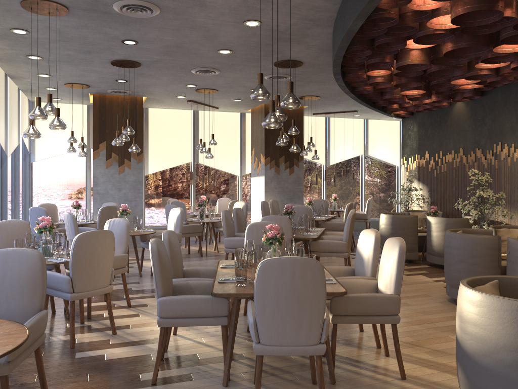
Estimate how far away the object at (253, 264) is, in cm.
339.9
